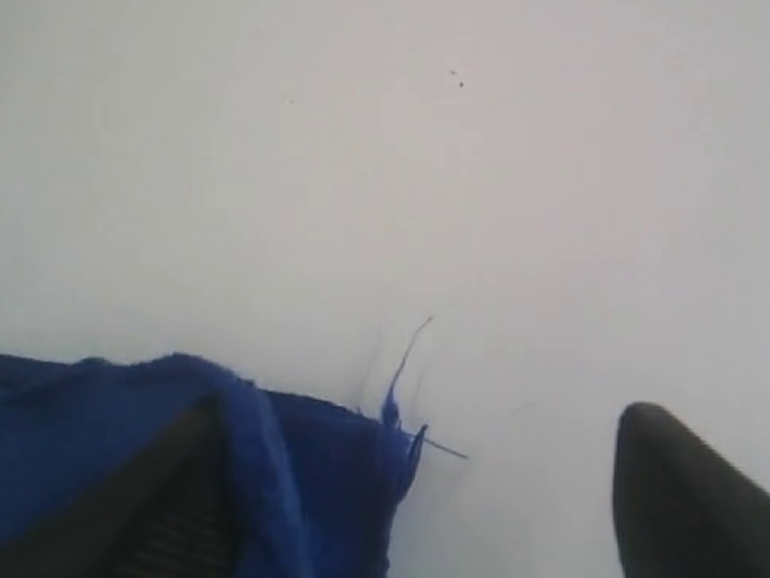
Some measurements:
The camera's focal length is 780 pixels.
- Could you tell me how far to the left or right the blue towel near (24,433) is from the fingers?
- left 0.110 meters
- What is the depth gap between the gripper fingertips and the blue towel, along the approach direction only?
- around 0.085 meters
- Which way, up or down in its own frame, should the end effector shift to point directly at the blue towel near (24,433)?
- down
